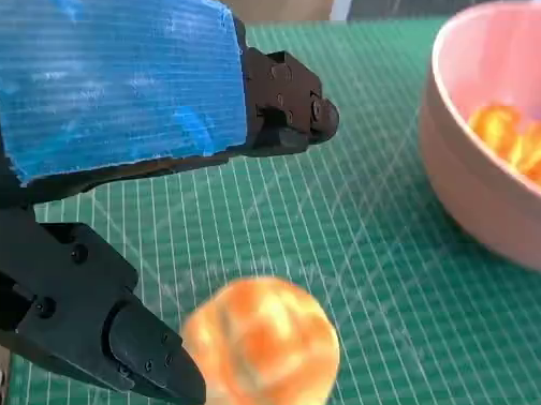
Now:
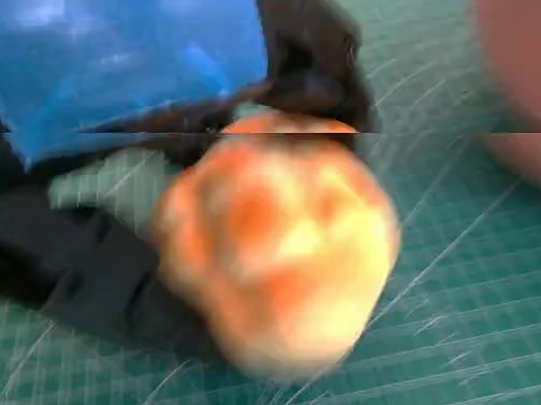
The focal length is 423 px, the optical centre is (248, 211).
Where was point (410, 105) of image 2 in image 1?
[379, 171]
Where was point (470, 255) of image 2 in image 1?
[416, 291]
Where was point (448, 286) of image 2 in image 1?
[401, 312]
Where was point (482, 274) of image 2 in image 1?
[423, 305]
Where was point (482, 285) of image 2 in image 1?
[423, 312]
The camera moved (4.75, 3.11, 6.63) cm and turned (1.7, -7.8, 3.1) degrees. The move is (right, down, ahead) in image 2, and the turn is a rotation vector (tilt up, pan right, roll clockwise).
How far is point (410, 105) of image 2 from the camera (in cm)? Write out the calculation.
In image 1: (379, 171)
Lens distortion: small
Corrected for the turn = (379, 171) rotated by (-1.7, 7.8, -3.1) degrees = (443, 173)
Disparity in y = 173 - 105 = 68 px
Pixels from centre = 173 - 211 = -38 px
Depth = (focal length * move down - pixels from centre * move ahead) / disparity = (423 * 3.11 - (-38) * 6.63) / 68 = (1315.53 - (-251.94)) / 68 = 1567.47 / 68 = 23.1 cm
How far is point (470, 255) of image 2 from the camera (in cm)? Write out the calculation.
In image 1: (416, 291)
Lens distortion: small
Corrected for the turn = (416, 291) rotated by (-1.7, 7.8, -3.1) degrees = (493, 298)
Disparity in y = 298 - 255 = 43 px
Pixels from centre = 298 - 211 = 87 px
Depth = (focal length * move down - pixels from centre * move ahead) / disparity = (423 * 3.11 - 87 * 6.63) / 43 = (1315.53 - 576.81) / 43 = 738.72 / 43 = 17.2 cm
